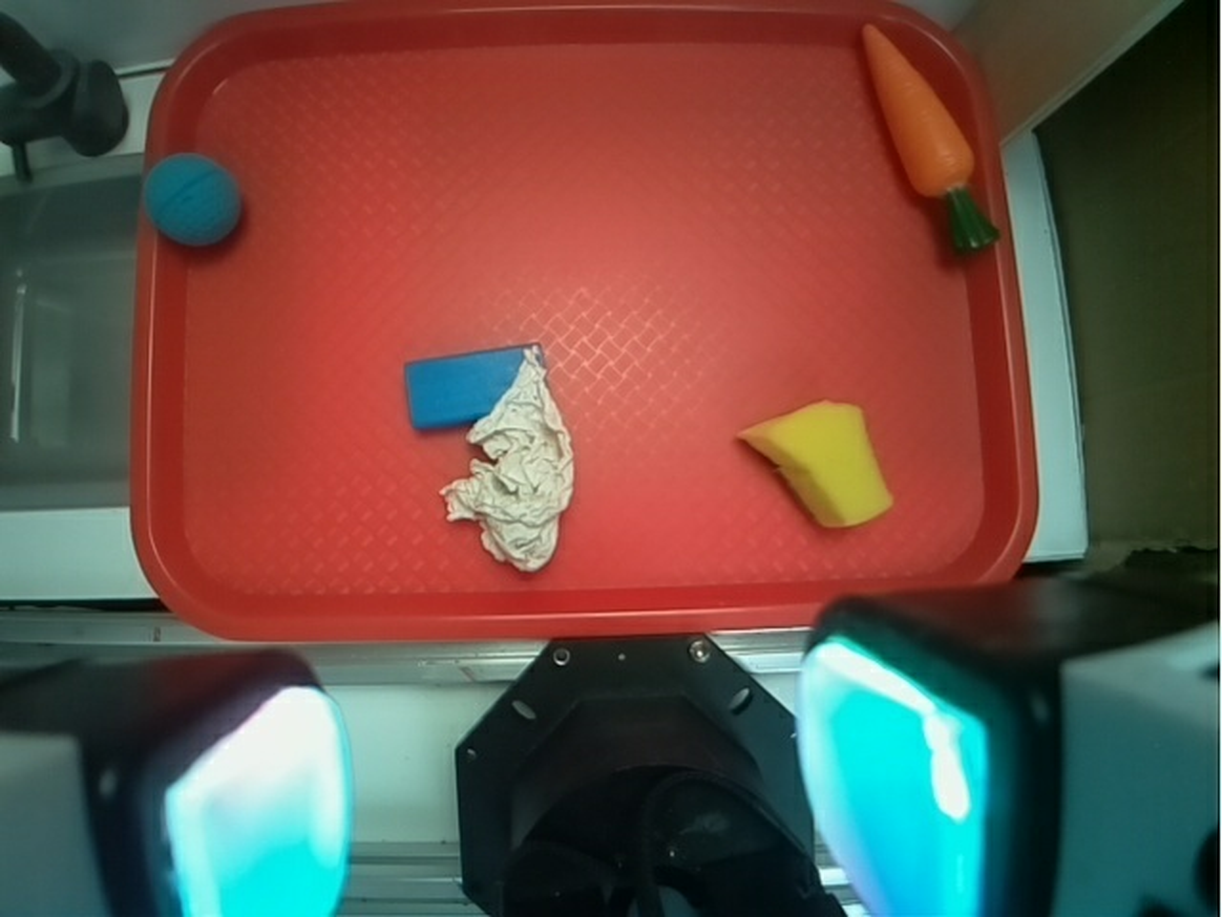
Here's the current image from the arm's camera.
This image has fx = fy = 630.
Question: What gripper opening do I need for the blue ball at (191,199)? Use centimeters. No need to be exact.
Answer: 4 centimeters

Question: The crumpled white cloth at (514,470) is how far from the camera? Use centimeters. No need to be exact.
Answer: 26 centimeters

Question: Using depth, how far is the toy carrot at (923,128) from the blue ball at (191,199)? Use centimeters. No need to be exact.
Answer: 33 centimeters

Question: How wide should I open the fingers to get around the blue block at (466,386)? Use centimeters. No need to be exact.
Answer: 3 centimeters

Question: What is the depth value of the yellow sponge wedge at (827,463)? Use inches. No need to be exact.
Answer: 11 inches

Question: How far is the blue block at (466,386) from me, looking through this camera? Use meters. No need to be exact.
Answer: 0.27 meters

